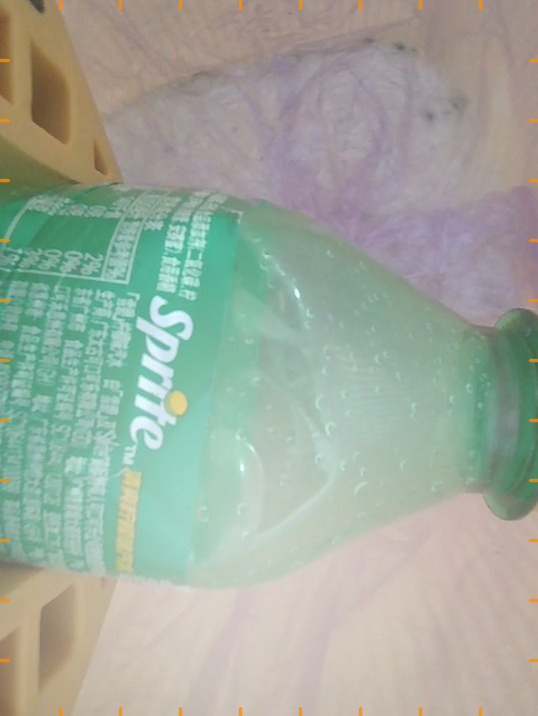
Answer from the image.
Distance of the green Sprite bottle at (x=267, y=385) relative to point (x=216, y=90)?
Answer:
~20.5 cm.
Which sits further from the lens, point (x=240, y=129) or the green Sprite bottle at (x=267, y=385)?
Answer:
Point (x=240, y=129).
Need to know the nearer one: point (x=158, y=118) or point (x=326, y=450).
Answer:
Point (x=326, y=450).
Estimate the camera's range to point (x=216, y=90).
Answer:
~21.9 cm.
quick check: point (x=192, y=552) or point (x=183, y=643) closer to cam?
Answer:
Point (x=192, y=552).
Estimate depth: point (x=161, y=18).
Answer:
~22.0 cm.
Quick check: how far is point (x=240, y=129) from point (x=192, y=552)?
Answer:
~20.5 cm.
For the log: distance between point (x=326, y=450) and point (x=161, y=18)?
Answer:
~23.7 cm.
